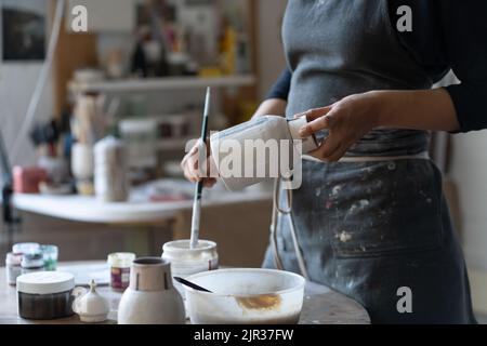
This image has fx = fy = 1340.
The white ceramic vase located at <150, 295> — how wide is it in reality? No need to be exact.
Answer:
Approximately 0.1m
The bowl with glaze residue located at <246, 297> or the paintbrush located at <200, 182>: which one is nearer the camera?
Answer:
The bowl with glaze residue
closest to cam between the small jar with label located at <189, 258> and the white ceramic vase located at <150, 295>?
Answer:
The white ceramic vase
